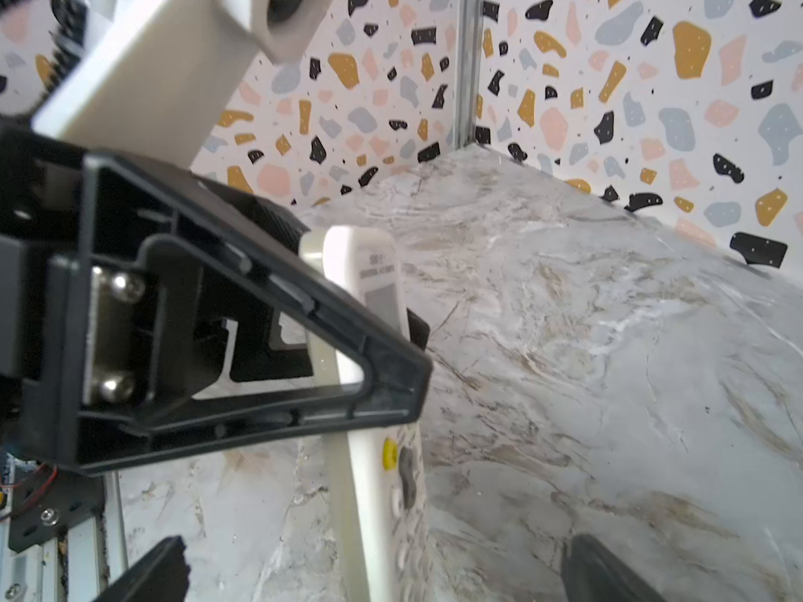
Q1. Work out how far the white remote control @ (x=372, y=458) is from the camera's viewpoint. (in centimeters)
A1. It's roughly 10.1 cm from the lens.

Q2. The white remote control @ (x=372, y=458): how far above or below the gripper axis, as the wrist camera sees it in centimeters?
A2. A correction of 1.5 cm up.

